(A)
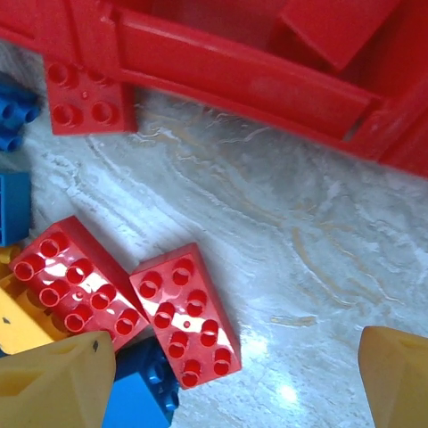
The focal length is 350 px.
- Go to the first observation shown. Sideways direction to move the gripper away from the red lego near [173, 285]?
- Right.
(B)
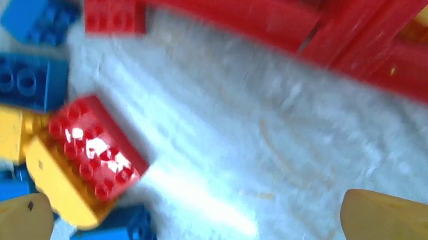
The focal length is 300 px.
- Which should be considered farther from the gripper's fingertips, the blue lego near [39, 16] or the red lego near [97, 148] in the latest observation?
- The blue lego.
